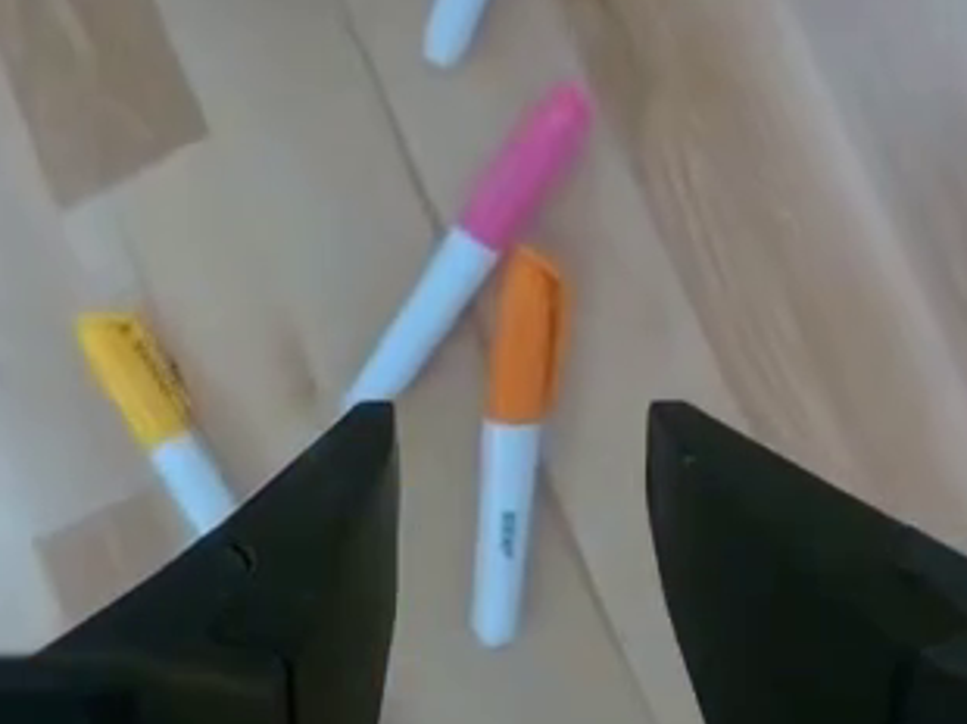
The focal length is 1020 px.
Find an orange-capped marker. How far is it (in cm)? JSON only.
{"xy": [528, 347], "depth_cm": 22.0}
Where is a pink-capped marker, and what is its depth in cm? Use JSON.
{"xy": [541, 148], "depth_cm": 21.5}
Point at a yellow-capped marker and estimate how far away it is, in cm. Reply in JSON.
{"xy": [132, 369], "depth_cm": 24.6}
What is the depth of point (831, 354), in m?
0.212
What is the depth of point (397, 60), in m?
0.235
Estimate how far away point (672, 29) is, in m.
0.218
